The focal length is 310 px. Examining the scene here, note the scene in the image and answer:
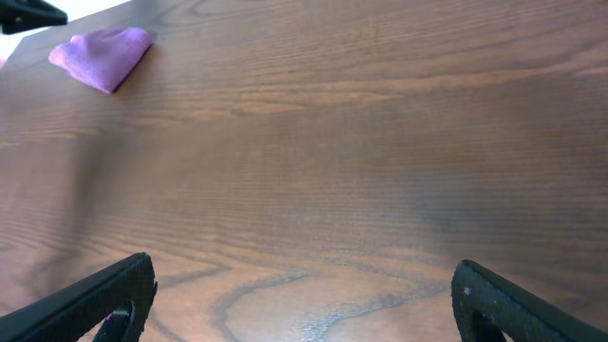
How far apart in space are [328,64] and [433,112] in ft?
0.46

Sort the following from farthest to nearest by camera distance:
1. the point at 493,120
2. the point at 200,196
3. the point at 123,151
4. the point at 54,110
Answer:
the point at 54,110, the point at 123,151, the point at 200,196, the point at 493,120

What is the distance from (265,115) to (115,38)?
0.36m

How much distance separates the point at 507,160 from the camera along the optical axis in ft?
0.83

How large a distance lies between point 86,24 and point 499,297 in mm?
891

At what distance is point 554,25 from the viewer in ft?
0.95

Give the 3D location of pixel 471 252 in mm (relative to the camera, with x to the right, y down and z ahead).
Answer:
(130, 63, 233)

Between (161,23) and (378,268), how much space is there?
0.57 meters

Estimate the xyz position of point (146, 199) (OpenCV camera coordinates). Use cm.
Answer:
(-19.1, 3.8, 38.1)

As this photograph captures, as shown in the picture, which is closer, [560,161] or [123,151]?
[560,161]

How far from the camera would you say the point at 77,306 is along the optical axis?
0.06 m

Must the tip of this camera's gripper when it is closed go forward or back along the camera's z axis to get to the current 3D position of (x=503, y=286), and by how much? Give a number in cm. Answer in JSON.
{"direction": "back", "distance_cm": 2.0}

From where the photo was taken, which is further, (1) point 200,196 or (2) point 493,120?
(1) point 200,196

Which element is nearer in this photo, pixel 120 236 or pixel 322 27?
pixel 120 236

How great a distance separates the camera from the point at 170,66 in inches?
19.32

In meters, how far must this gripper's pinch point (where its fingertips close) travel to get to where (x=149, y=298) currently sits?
0.05

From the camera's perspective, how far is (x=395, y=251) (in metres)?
0.25

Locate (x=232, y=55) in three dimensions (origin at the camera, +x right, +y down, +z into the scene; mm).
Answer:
(-99, -164, 444)

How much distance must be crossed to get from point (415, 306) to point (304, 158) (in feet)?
0.56

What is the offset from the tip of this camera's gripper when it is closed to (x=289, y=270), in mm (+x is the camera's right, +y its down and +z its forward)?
(-10, 56, 183)

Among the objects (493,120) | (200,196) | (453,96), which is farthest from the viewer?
(200,196)

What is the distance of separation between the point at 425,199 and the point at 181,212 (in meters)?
0.26

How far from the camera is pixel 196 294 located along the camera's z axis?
30.1cm

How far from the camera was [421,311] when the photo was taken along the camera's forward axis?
0.23 m

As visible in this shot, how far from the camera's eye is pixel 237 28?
1.536ft

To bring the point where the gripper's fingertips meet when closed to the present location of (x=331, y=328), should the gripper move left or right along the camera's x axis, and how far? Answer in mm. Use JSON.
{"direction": "right", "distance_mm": 24}

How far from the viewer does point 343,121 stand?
32.6 centimetres
